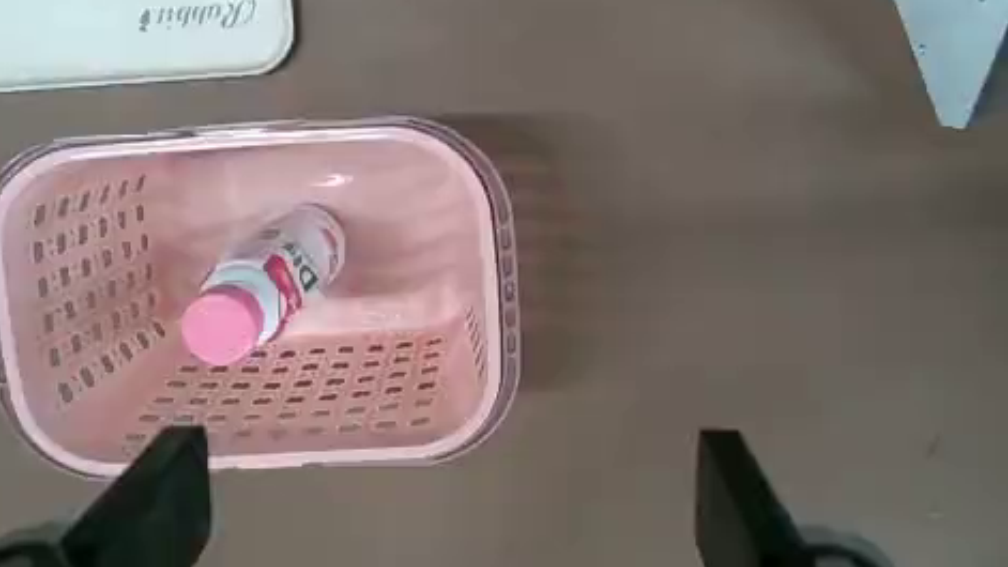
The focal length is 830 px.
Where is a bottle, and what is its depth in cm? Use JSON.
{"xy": [281, 266], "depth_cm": 48.5}
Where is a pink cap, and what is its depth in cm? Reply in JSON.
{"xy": [221, 326], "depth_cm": 43.2}
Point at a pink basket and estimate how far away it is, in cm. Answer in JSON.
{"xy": [101, 234], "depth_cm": 55.5}
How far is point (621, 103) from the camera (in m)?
0.620
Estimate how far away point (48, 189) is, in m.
0.475
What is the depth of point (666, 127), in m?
0.623
